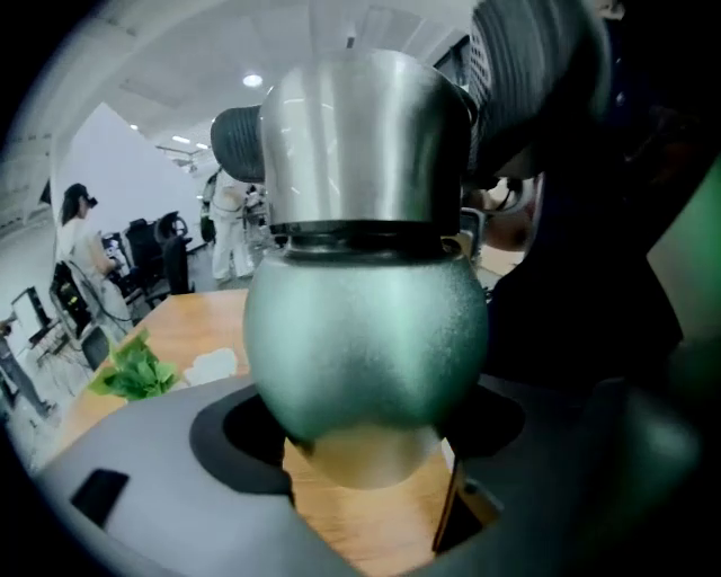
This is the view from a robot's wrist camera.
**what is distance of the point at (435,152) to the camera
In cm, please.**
3.8cm

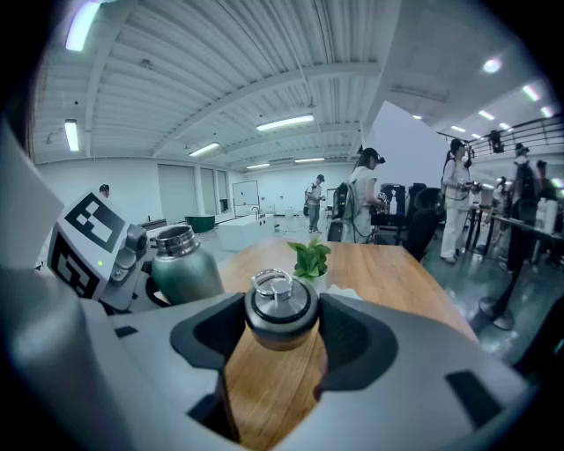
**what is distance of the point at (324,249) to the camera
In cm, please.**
37.8cm

